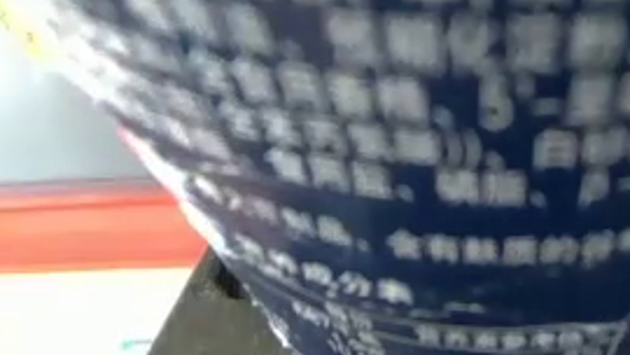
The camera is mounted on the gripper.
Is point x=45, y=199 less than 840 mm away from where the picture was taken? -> yes
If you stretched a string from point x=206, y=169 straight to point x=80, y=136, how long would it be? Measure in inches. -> 14.3 in
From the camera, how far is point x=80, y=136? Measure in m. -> 0.398 m
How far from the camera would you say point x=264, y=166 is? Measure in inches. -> 1.9 in
